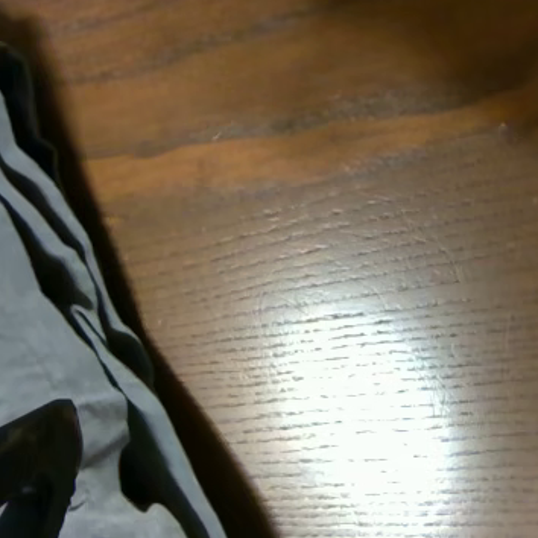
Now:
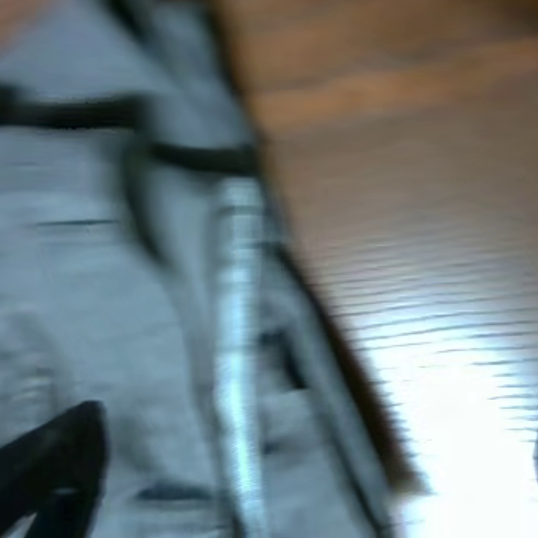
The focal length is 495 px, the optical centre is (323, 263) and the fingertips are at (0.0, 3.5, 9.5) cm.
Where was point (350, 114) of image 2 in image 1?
[204, 184]
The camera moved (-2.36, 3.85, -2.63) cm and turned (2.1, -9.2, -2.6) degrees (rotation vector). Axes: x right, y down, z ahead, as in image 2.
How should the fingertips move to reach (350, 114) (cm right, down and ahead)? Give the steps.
Same point in image 1: (204, 184)
Lens distortion: small
Without the rotation = (204, 184) rotated by (-2.1, 9.2, 2.6) degrees = (289, 201)
Disparity in y = 201 - 114 = 87 px
Pixels from centre = 201 - 263 = -62 px
Depth = (focal length · move down - pixels from centre · move ahead) / disparity = (495 · 3.85 - (-62) · (-2.63)) / 87 = (1905.75 - 163.06) / 87 = 1742.69 / 87 = 20.0 cm
Right of the camera = (x - centre x) · depth / focal length = (350 - 323) · 20.0 / 495 = 1.1 cm
Down from the camera = (y - centre y) · depth / focal length = (114 - 263) · 20.0 / 495 = -6.0 cm
From the fingertips = (right, down, depth) - fingertips = (1.1, -6.0, 20.0) - (0.0, 3.5, 9.5) = (1.1, -9.5, 10.5) cm
Between the fingers? no
